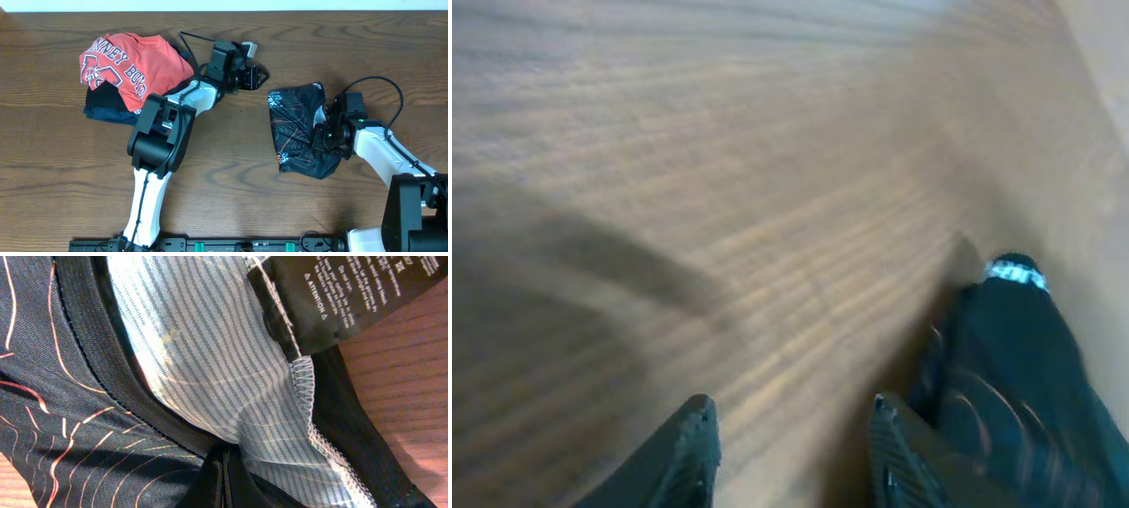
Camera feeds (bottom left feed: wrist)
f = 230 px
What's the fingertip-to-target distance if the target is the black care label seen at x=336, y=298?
7.4 centimeters

